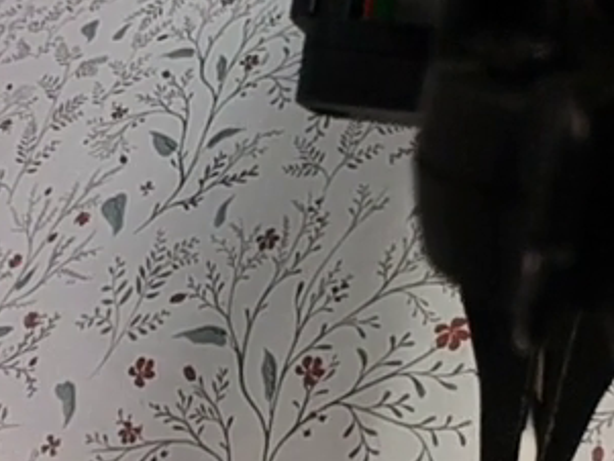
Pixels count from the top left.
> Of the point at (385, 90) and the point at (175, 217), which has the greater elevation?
the point at (385, 90)
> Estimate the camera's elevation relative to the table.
31.6cm
